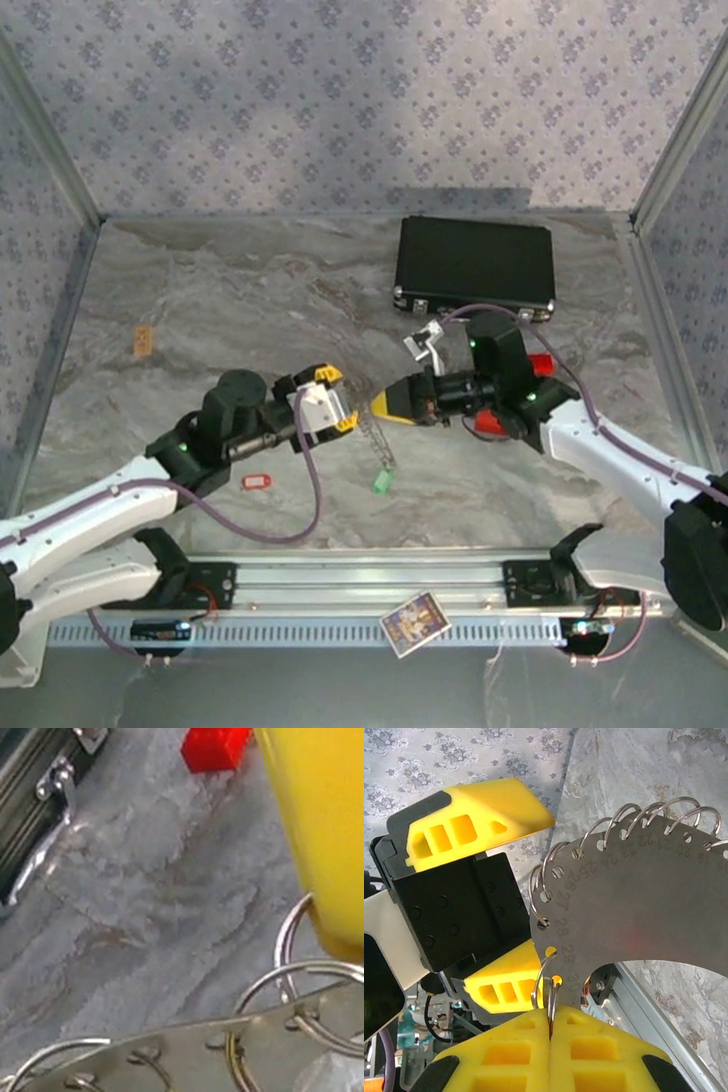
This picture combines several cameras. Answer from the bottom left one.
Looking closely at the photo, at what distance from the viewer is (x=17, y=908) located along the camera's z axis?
1.461 ft

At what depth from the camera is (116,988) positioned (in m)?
0.374

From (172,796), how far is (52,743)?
87 millimetres

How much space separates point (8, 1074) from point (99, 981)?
6.8 cm

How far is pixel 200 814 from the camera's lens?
434mm

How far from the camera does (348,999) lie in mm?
90

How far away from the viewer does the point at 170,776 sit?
0.469 m

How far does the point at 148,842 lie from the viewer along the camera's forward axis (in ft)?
1.435

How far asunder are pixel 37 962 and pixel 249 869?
13.1cm

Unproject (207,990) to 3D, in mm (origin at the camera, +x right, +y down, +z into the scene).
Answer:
(12, 39, 352)

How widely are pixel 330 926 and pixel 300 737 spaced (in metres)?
0.023

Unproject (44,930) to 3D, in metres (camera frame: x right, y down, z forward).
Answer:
(-0.082, 0.012, 0.424)

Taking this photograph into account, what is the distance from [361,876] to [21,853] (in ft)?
1.274

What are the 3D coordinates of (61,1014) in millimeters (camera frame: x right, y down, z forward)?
(-64, 55, 377)

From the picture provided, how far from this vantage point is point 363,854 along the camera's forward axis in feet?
0.263

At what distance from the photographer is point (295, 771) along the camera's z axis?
79 mm

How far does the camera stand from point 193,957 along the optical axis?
0.368 m

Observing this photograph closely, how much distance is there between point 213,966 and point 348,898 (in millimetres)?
278
